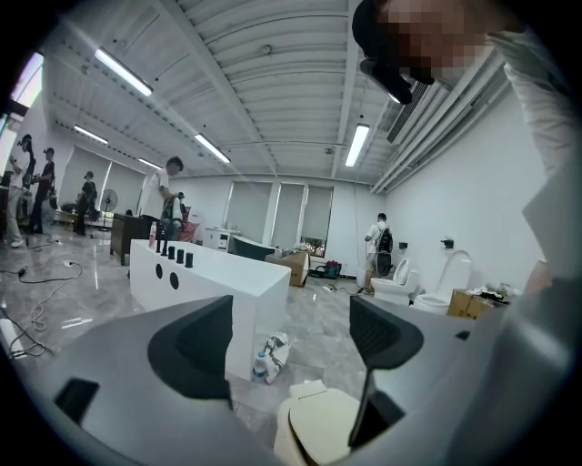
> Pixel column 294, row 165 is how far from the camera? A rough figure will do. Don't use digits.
three hundred sixty centimetres
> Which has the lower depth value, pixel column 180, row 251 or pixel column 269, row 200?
pixel column 180, row 251
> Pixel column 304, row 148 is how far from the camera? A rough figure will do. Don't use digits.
two hundred eighty-one centimetres
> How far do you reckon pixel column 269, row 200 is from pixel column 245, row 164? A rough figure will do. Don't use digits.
one hundred thirty-four centimetres
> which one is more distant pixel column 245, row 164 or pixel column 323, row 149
pixel column 245, row 164
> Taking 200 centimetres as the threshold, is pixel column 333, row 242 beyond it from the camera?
yes
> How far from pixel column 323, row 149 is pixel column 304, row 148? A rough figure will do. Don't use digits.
forty-three centimetres
